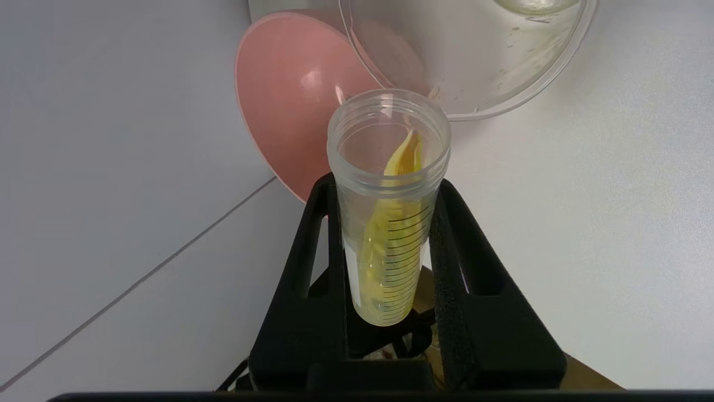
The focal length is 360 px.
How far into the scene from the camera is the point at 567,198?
0.241 meters

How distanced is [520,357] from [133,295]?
377mm

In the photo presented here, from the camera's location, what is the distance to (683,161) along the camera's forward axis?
7.37 inches

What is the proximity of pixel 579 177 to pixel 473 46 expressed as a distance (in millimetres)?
106

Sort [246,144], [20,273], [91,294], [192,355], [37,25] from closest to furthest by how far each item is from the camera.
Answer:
[37,25], [20,273], [91,294], [246,144], [192,355]

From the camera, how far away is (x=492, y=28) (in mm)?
210

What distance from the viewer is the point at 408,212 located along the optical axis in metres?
0.108

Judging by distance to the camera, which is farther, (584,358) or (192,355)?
(192,355)

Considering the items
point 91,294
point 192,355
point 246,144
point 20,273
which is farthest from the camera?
point 192,355

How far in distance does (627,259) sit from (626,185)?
2.34 inches

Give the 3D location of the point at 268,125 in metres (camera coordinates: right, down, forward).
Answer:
(-0.067, -0.057, 0.283)

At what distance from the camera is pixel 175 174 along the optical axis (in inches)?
12.84

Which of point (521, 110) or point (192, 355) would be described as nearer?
point (521, 110)

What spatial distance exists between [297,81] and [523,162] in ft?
0.577

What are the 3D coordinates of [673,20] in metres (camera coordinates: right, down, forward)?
(0.143, -0.079, 0.160)

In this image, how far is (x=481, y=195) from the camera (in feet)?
0.933

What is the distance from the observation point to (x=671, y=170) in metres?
0.193

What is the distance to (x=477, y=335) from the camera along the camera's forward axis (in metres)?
0.068

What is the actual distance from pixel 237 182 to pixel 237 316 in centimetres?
23.4

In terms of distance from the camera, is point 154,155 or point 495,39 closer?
point 495,39

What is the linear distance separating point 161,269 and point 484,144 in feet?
1.070

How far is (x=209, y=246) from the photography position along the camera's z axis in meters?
0.408

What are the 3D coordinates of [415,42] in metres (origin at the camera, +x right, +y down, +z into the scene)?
(0.043, -0.107, 0.247)
